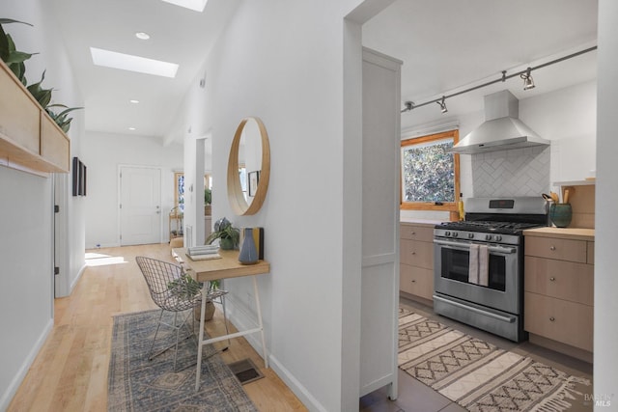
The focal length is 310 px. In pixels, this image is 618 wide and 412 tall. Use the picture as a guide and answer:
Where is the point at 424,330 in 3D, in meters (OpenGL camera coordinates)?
(1.09, -1.18, -2.96)

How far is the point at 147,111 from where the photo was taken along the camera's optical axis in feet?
20.1

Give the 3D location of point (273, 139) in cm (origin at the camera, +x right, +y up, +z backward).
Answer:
(-26, 49, -228)

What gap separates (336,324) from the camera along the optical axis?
1.62 meters

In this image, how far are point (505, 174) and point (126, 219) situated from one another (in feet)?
27.5

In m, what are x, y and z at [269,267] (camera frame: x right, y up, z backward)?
(-0.29, -0.46, -2.32)

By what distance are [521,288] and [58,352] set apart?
3.88m

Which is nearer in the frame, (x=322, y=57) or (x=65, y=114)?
(x=322, y=57)

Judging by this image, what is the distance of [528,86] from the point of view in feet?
8.73

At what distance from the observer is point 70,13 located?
3.10 m

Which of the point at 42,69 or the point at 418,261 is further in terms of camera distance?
the point at 418,261

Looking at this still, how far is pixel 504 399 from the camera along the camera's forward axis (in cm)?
193

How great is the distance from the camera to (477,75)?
10.1 ft

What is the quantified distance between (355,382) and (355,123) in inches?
53.1

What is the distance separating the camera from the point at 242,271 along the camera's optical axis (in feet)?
7.07

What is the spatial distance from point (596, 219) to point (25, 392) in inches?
117

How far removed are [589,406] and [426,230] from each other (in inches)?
80.9

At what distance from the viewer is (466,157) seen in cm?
391

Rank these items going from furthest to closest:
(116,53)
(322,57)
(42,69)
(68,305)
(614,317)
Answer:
(116,53), (68,305), (42,69), (322,57), (614,317)

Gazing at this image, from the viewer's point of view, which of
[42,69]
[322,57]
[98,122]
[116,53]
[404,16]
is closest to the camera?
[322,57]

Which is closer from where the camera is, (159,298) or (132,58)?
(159,298)

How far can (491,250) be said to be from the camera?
2.88 m

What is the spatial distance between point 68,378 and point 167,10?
10.5 feet
